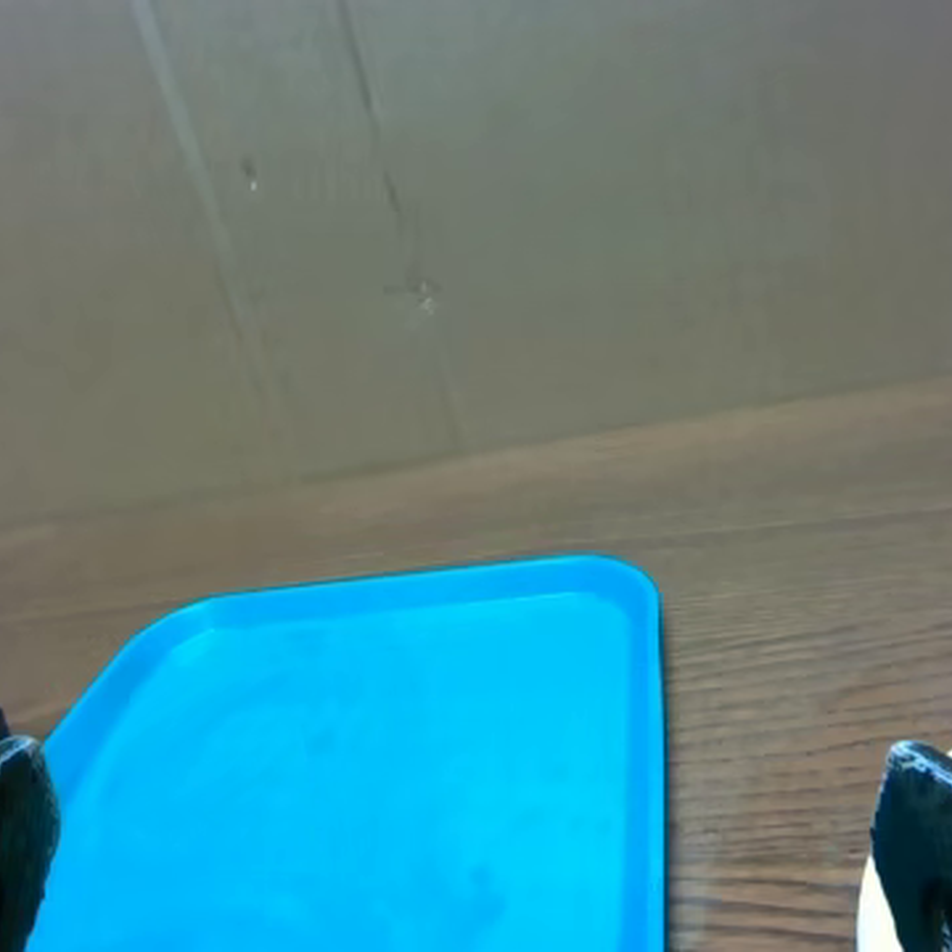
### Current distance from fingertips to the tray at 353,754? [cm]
Around 30.0cm, I'd say.

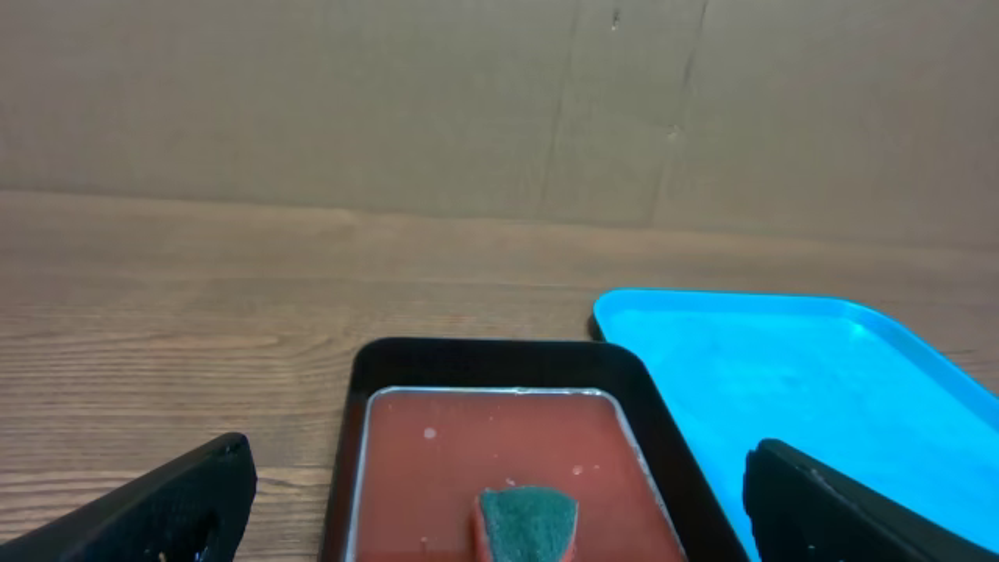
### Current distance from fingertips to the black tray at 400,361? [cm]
Around 24.8cm, I'd say.

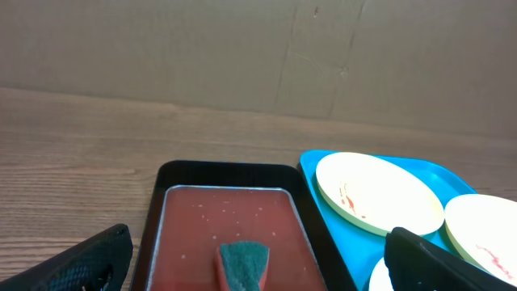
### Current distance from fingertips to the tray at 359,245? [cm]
Around 27.3cm, I'd say.

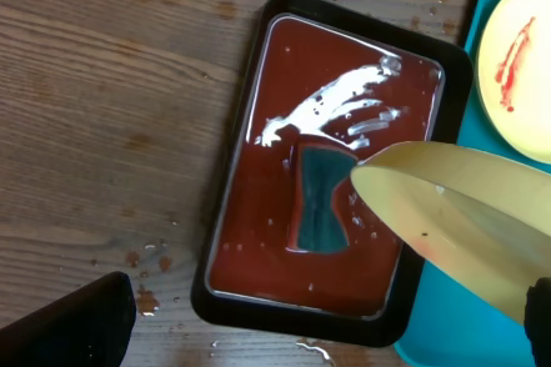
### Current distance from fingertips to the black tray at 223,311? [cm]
Around 28.8cm, I'd say.

